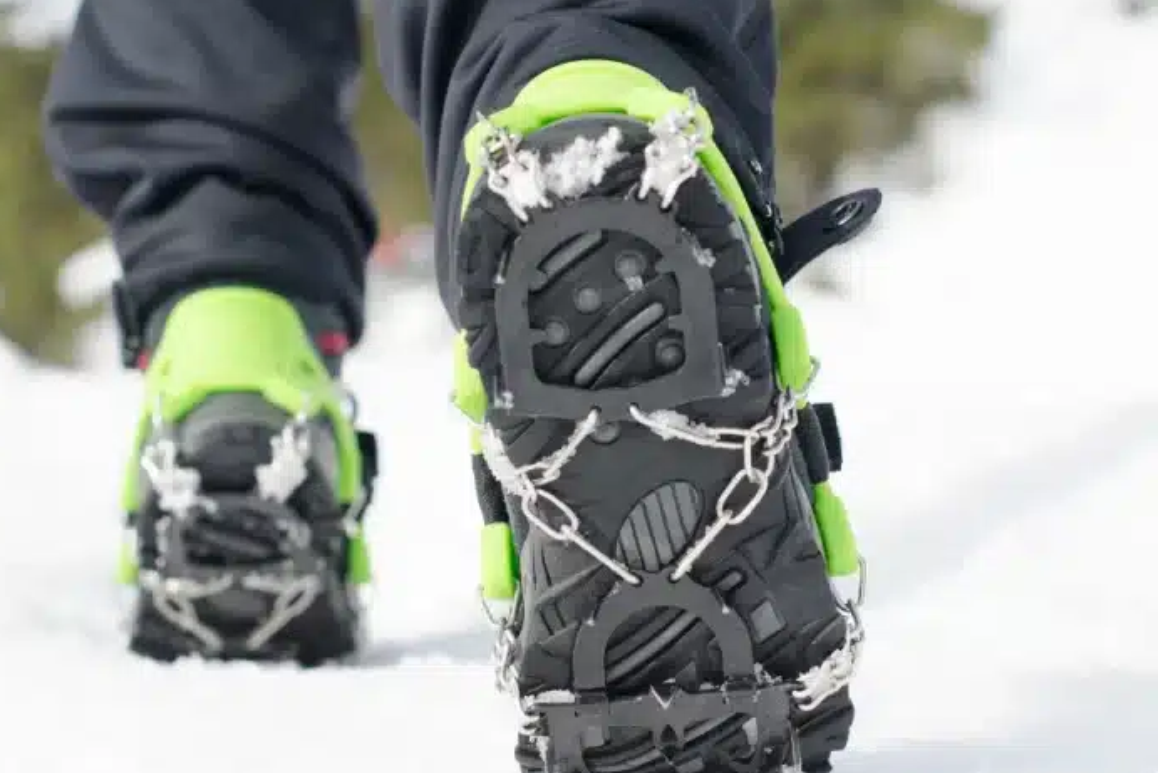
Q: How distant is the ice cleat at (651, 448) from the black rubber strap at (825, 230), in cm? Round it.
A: Approx. 12 cm
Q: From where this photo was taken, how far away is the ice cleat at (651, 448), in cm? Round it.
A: Approx. 82 cm
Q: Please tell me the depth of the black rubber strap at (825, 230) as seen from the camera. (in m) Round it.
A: Approx. 0.88 m
